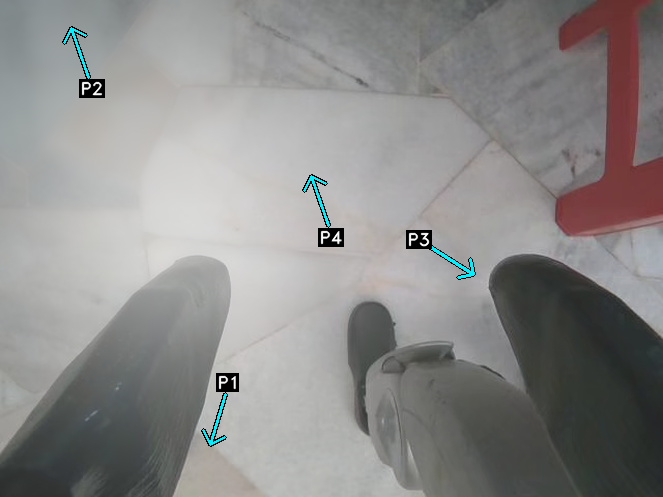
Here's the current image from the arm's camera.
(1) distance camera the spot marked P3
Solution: approximately 64.0 cm
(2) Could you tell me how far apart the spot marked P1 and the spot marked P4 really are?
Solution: approximately 43.2 cm
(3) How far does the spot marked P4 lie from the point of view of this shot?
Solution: approximately 64.0 cm
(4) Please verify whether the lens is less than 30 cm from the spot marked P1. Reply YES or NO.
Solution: NO
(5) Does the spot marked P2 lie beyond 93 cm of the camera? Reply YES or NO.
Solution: NO
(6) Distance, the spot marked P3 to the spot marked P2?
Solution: approximately 72.6 cm
